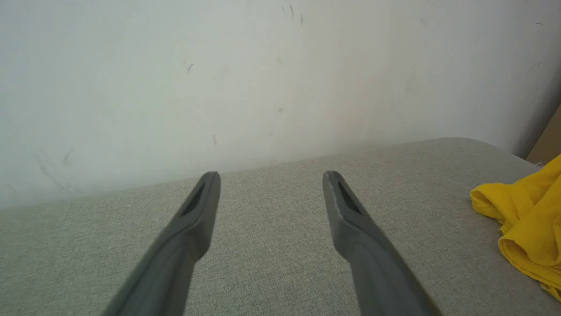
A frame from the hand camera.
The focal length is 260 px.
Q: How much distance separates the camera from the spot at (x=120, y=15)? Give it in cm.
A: 33.0 centimeters
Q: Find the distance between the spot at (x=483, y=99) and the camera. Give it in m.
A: 0.680 meters
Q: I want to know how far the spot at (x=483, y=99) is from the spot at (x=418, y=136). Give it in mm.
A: 215 millimeters
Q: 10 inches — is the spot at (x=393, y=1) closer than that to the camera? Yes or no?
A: no
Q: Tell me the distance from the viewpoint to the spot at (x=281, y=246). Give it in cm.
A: 25.8 centimeters
